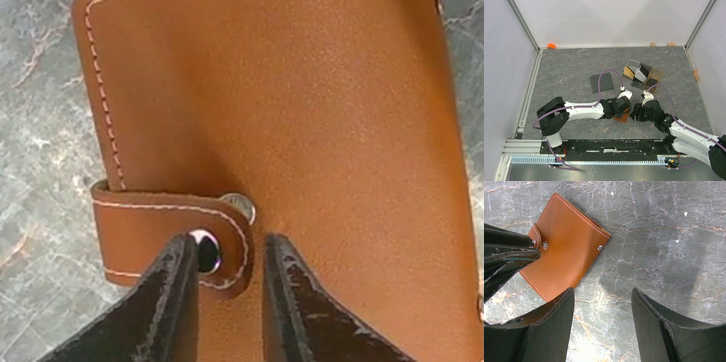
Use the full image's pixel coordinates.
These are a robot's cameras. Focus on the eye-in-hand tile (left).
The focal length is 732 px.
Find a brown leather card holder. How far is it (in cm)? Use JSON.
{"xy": [304, 93], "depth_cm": 15.3}
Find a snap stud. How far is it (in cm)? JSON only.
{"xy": [238, 202], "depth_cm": 15.6}
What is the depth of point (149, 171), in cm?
15.7
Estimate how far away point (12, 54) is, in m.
0.17
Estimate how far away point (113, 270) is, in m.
0.16
